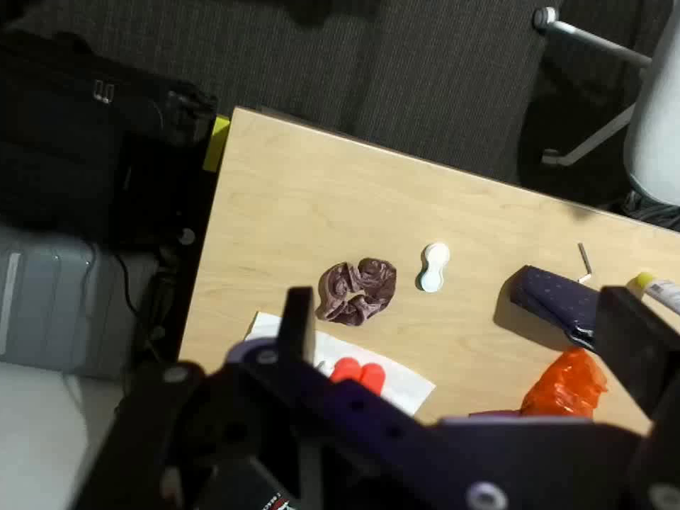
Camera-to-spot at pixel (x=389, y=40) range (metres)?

roughly 1.294 m

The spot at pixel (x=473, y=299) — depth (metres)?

roughly 0.710 m

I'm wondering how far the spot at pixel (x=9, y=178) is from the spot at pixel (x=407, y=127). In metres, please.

roughly 0.920 m

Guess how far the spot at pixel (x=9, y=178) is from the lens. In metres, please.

roughly 1.059 m

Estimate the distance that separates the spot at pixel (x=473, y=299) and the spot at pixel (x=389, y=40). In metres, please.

roughly 0.839 m

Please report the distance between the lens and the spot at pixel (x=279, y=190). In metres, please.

roughly 0.604 m

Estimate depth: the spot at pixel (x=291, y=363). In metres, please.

roughly 0.114 m

